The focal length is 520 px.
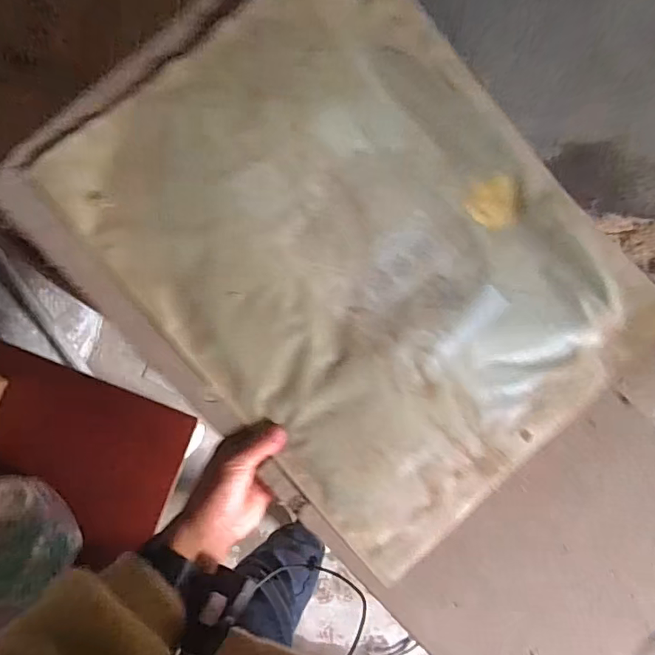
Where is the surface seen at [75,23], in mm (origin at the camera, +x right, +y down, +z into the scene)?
(-338, -399, 737)

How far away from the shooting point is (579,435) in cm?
50.4

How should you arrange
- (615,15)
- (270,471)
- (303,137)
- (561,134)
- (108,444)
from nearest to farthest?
(270,471) → (303,137) → (615,15) → (561,134) → (108,444)

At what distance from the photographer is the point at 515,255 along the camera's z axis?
52.5 cm

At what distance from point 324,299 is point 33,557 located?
0.547m

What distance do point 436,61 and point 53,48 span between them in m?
0.526

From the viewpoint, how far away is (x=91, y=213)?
47.9 cm

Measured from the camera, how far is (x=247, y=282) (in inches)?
18.78

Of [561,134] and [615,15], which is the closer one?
[615,15]

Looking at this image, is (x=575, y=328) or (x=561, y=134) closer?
(x=575, y=328)

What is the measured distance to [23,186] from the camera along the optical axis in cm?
47.6

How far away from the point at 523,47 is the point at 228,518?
597mm

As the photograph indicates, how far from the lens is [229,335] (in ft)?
1.542

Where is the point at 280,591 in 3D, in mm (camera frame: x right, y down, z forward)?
(-73, 411, 750)

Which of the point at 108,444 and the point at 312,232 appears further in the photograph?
the point at 108,444

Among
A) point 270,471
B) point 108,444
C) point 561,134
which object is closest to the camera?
point 270,471

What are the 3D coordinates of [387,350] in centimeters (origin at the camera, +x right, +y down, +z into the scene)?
(5.5, 2.4, 48.6)

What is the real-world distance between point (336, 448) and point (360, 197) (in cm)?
24.0

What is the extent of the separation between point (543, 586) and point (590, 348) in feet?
0.772

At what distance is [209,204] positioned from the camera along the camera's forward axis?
48.8cm

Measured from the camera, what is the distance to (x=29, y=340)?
3.414 feet

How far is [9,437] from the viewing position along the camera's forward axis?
806 mm

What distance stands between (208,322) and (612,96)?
21.48 inches
